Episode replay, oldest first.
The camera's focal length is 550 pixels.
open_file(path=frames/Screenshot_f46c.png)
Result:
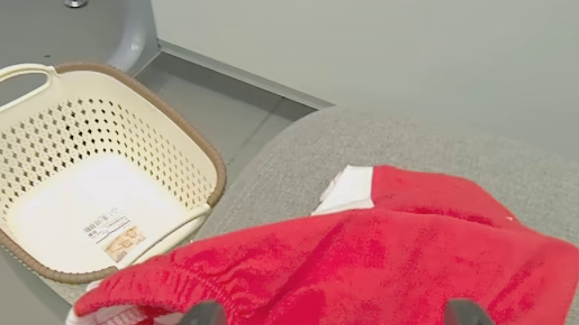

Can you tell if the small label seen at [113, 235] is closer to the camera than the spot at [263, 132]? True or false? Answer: true
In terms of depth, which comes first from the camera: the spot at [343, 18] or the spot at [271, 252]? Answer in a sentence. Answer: The spot at [271, 252] is in front.
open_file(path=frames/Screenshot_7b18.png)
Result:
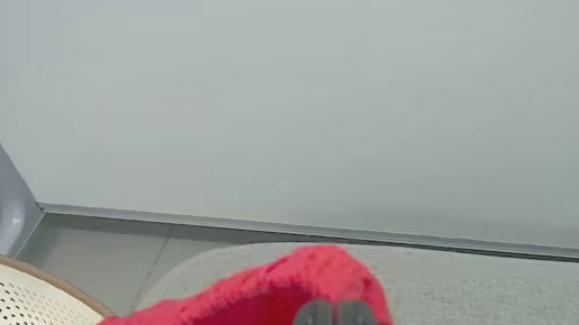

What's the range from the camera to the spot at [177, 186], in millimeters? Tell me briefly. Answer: Looks like 800 mm.
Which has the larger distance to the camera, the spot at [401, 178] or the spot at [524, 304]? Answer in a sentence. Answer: That's the spot at [401, 178].
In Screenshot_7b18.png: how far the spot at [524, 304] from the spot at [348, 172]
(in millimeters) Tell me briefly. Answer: Around 387 mm, point to point.
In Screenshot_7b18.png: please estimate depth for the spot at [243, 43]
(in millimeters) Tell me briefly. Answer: Close to 632 mm.
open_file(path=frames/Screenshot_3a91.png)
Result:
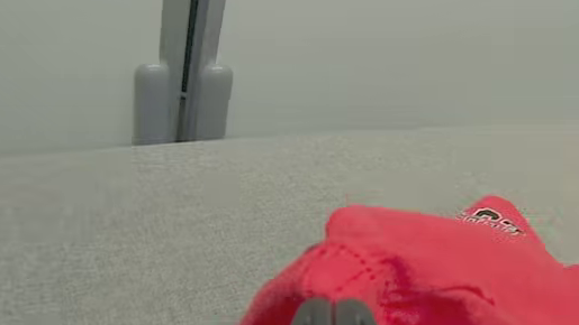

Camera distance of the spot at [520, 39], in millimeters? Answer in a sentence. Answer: I'd say 873 mm.
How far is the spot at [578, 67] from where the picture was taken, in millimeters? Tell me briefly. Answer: 934 mm from the camera.
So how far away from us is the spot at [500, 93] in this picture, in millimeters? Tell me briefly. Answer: Around 938 mm.
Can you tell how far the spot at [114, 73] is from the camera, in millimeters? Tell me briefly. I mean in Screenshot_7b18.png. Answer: Looks like 692 mm.
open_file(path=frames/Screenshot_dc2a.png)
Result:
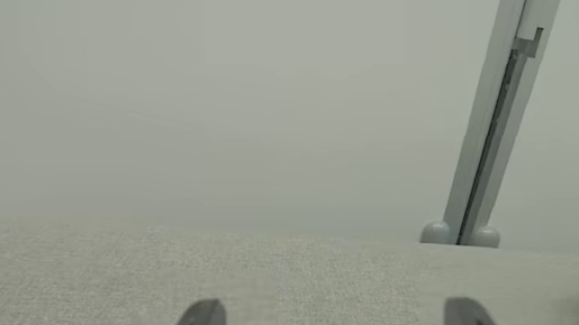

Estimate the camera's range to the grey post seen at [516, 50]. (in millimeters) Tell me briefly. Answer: Depth: 681 mm.
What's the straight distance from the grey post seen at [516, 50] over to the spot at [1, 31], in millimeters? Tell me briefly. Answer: Straight line: 580 mm.
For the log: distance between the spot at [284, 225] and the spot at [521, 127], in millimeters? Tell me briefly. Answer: Roughly 333 mm in a straight line.
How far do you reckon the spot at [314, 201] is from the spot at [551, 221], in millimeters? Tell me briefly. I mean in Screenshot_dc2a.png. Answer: roughly 335 mm
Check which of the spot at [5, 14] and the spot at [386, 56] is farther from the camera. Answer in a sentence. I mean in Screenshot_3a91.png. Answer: The spot at [386, 56] is more distant.
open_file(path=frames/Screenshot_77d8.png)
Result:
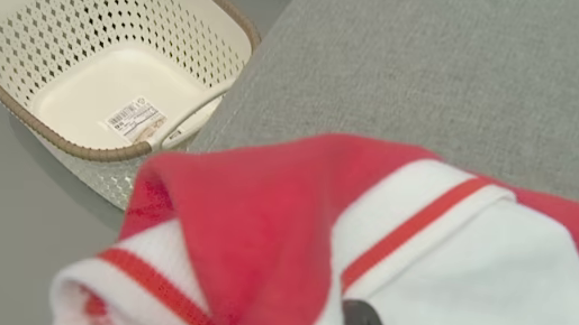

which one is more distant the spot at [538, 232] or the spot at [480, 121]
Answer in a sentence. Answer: The spot at [480, 121] is further away.
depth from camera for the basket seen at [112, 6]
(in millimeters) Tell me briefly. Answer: Maybe 748 mm.
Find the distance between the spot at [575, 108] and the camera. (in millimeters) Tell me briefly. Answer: Approximately 253 mm.
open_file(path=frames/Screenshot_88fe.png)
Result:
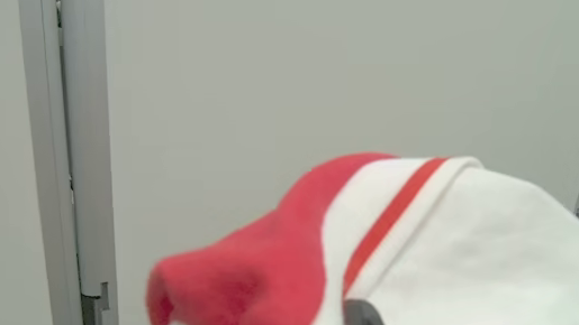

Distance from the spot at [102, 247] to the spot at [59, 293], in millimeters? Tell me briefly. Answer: Around 65 mm, point to point.
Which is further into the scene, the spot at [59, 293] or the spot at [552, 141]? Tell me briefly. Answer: The spot at [552, 141], by depth.
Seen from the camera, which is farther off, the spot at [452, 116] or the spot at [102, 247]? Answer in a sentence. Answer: The spot at [452, 116] is more distant.
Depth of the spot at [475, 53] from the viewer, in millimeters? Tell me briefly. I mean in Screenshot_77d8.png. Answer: Maybe 280 mm.
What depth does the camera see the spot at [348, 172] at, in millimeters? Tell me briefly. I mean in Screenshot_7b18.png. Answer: 724 mm, roughly.
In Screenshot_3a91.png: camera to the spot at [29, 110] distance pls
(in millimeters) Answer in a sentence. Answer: It's roughly 640 mm from the lens.
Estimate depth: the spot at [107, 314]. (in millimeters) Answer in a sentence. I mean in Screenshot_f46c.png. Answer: I'd estimate 194 mm.
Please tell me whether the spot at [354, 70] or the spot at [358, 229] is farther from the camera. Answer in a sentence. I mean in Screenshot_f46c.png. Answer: The spot at [354, 70] is further.
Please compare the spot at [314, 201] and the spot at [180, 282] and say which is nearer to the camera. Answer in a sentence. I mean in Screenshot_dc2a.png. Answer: It's the spot at [180, 282].
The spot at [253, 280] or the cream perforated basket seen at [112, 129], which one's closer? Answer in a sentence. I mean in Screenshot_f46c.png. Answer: The spot at [253, 280] is nearer.
